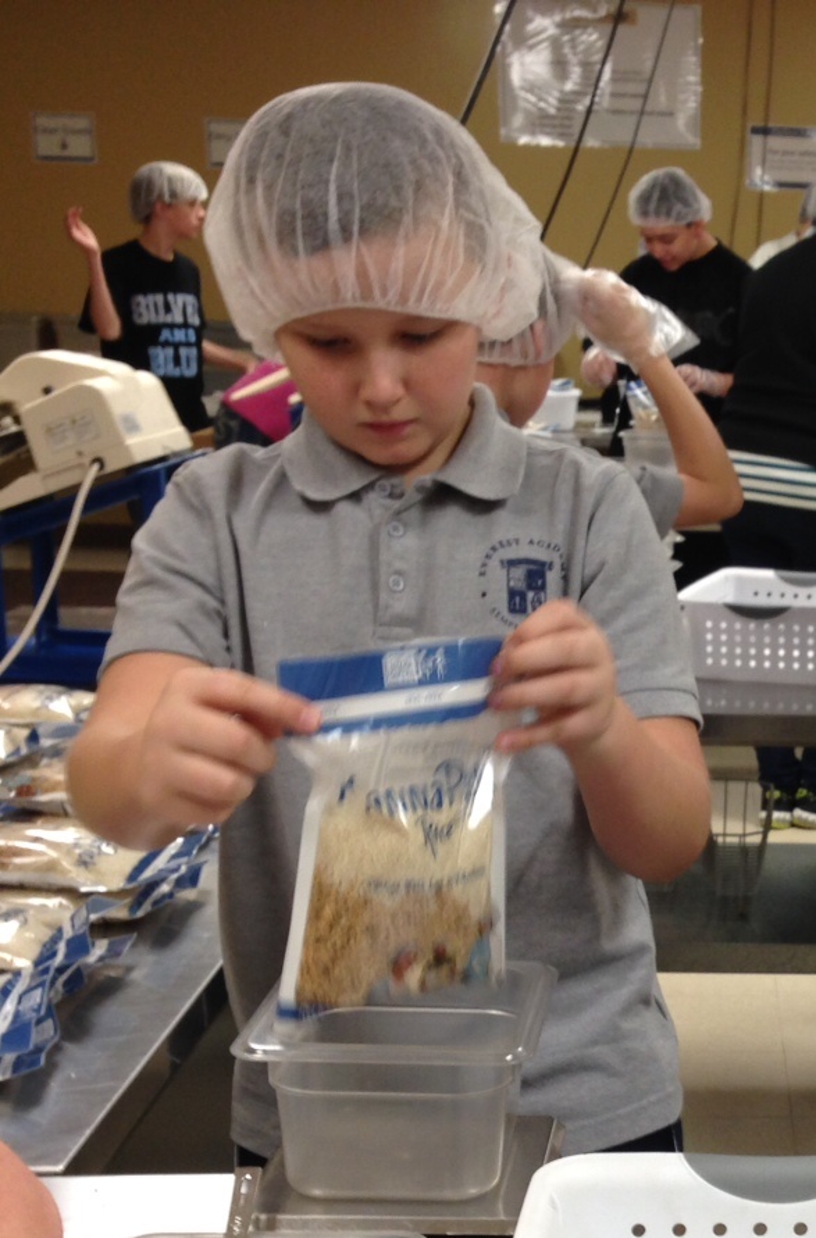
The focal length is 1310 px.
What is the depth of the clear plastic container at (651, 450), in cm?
257.2
